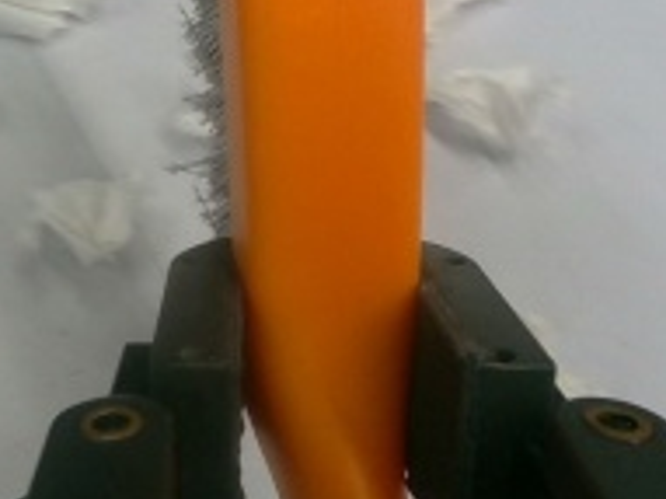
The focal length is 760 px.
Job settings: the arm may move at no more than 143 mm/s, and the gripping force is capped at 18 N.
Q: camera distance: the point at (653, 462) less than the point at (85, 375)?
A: yes
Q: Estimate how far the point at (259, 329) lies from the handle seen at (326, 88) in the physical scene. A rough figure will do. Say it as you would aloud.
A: three centimetres
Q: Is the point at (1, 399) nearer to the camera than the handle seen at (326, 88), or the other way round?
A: the handle seen at (326, 88)
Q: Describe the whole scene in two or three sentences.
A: Two dark gripper jaws grip a bright orange object that has wiry grey bristles sticking out on its left side. Behind it is a pale surface with several crumpled white pieces scattered on it. The picture is rather blurry.
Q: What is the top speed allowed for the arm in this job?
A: 143 mm/s
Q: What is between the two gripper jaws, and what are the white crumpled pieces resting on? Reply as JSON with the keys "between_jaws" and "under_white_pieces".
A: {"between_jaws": "orange object with wiry grey bristles along one side", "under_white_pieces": "pale, whitish surface"}
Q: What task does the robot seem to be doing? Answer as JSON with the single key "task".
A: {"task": "holding a brush, perhaps to sweep or clean a surface"}
